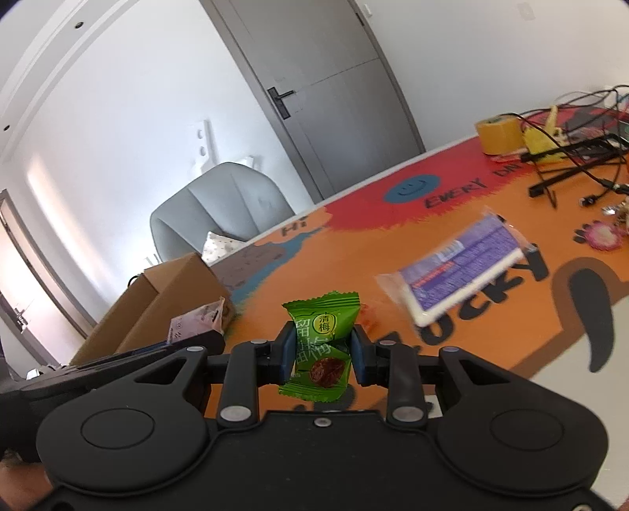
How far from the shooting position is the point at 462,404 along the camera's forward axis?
2.20 inches

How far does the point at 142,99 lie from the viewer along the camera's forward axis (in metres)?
1.538

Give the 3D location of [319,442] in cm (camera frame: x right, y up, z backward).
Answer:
(-0.1, -3.6, -4.9)

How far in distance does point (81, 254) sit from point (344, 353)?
9.627 feet

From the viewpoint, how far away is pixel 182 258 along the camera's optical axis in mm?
345

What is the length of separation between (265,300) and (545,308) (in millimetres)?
317

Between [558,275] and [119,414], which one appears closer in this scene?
[119,414]

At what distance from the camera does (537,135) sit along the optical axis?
30.9 centimetres

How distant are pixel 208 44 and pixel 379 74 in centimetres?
115.7

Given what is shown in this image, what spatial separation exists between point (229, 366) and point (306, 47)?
2.009m

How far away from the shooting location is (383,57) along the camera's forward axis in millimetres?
1578

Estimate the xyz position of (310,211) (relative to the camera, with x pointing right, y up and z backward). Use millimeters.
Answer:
(-24, 92, -565)

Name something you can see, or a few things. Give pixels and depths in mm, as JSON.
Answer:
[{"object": "green plum candy", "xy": [320, 348], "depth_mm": 129}, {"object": "long purple-white packet", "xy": [458, 271], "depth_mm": 213}]

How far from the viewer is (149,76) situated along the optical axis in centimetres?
146.9

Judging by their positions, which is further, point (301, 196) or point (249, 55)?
point (301, 196)

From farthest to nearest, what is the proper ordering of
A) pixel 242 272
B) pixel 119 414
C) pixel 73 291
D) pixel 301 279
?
pixel 73 291 > pixel 242 272 > pixel 301 279 > pixel 119 414

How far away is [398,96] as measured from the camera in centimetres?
173.0

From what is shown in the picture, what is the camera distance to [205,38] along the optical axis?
141.2cm
